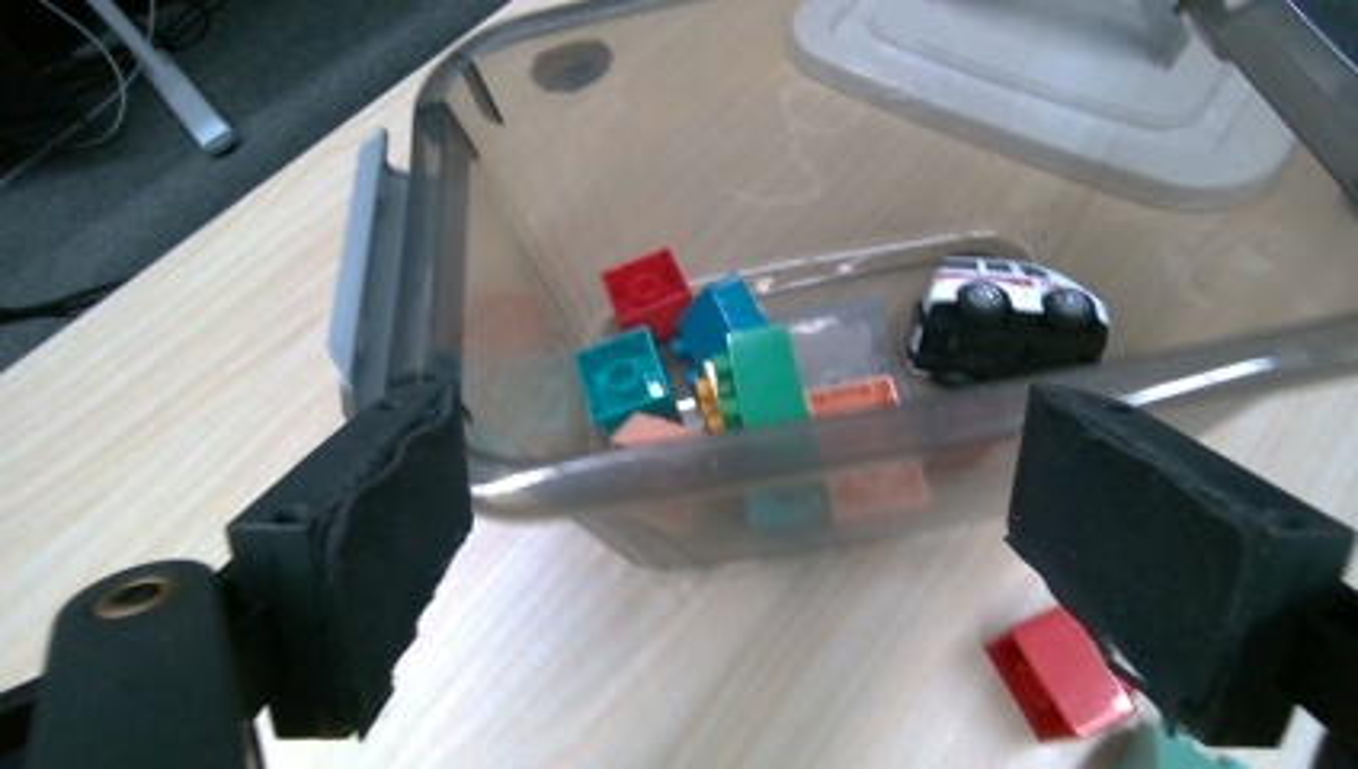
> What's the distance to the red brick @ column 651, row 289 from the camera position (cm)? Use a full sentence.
The distance between the lens and the red brick @ column 651, row 289 is 29 cm.
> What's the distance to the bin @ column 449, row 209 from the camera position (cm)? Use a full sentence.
The distance between the lens and the bin @ column 449, row 209 is 19 cm.
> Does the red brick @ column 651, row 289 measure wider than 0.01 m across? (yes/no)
Yes
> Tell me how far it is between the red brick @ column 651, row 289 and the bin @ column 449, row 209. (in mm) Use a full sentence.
As the crow flies, the red brick @ column 651, row 289 to the bin @ column 449, row 209 is 115 mm.
